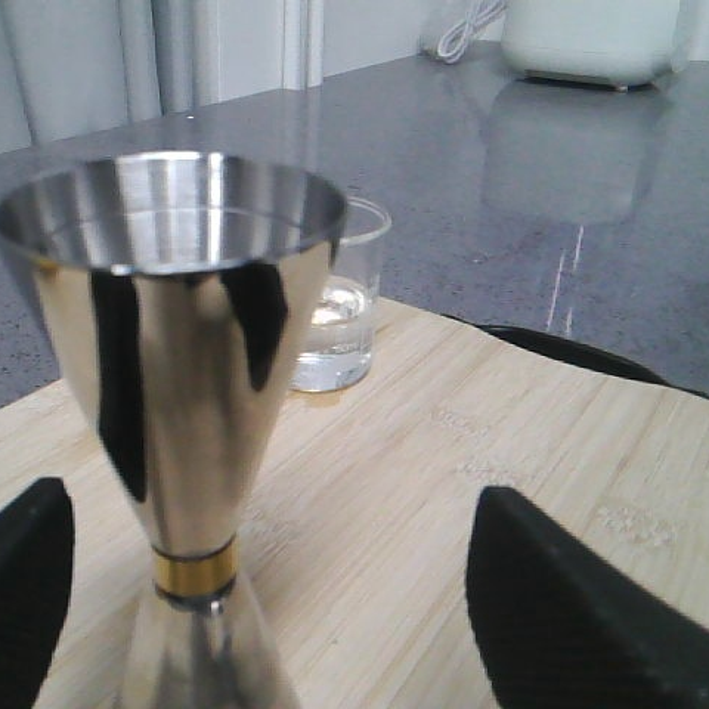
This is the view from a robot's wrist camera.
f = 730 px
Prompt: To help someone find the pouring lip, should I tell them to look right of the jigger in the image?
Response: No

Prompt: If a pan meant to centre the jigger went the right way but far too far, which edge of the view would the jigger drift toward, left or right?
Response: Right

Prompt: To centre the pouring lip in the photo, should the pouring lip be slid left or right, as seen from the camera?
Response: Right

